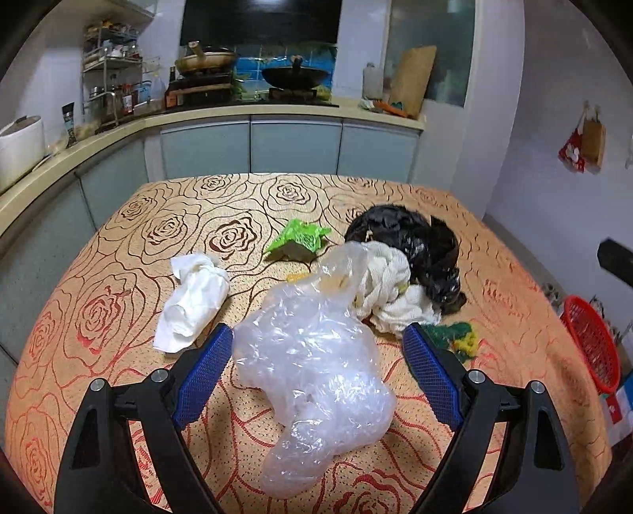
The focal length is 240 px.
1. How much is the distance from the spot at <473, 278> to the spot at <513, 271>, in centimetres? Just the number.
9.8
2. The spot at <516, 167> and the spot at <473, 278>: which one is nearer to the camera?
spot at <473, 278>
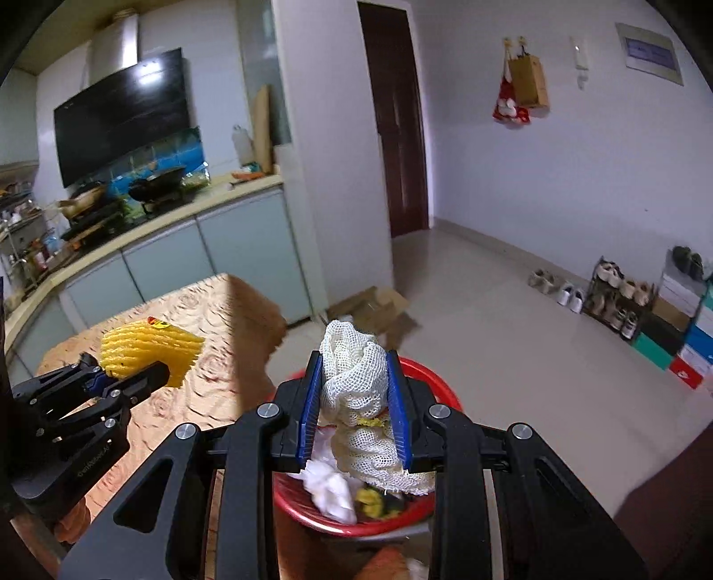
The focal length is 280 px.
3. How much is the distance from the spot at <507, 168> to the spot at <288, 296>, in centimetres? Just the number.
159.9
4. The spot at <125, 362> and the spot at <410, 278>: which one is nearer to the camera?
spot at <125, 362>
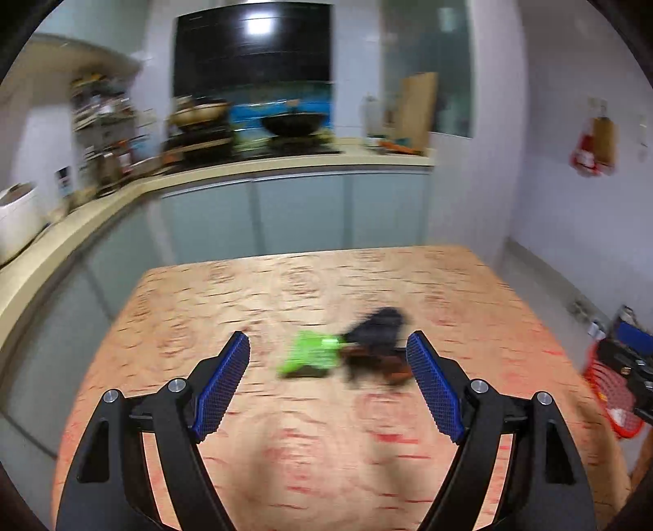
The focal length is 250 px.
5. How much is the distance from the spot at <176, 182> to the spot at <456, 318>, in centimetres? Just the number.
93.0
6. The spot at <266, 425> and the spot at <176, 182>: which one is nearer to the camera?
spot at <266, 425>
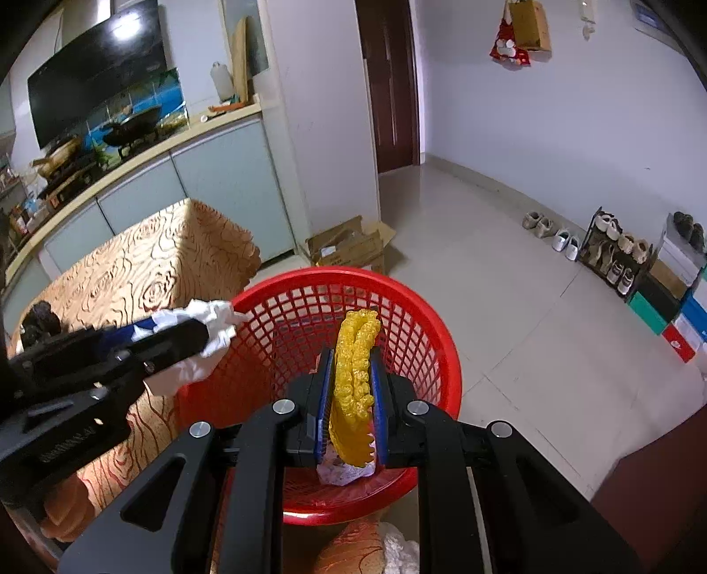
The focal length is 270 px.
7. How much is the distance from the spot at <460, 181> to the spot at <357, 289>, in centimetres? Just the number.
195.2
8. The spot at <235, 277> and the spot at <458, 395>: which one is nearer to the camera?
spot at <458, 395>
